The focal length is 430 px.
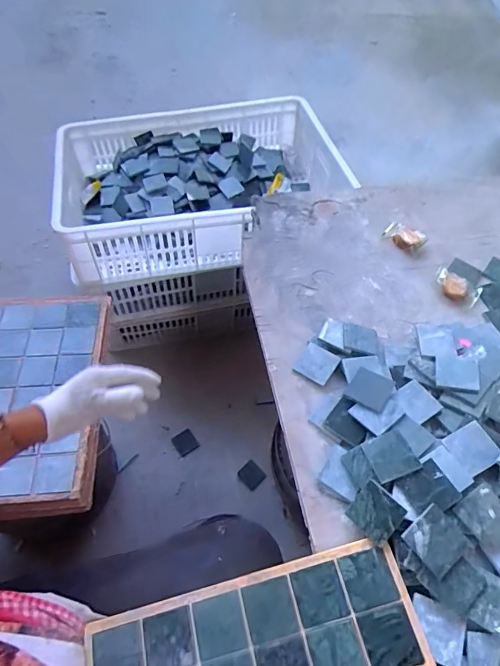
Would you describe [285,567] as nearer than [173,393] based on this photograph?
Yes

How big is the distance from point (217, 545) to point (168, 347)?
740mm

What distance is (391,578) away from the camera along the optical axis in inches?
17.24

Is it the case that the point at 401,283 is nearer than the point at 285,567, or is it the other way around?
the point at 285,567

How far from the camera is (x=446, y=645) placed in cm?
40.9

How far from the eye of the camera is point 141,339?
1.142m

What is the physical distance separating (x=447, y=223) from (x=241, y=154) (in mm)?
509

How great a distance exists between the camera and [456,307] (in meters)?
0.677

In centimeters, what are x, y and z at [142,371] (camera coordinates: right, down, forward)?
(-13.2, 4.7, 52.0)

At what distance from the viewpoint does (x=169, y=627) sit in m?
0.435

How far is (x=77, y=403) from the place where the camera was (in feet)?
1.500

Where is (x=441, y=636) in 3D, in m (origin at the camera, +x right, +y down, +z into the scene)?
(0.186, 0.295, 0.414)

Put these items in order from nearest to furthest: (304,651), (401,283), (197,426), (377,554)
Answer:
(304,651)
(377,554)
(401,283)
(197,426)

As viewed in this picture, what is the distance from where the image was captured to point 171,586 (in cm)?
45.8

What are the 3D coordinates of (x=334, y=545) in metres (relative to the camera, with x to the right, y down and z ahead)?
(0.094, 0.236, 0.472)

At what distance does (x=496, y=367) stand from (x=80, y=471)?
57.0cm

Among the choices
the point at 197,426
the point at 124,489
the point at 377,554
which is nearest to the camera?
the point at 377,554

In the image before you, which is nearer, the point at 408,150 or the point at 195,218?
the point at 195,218

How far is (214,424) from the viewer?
1.086m

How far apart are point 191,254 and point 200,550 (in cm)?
58.8

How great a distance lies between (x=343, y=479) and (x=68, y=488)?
1.159ft

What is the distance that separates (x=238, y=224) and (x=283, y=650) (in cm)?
68.6

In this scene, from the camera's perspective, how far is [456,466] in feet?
1.613
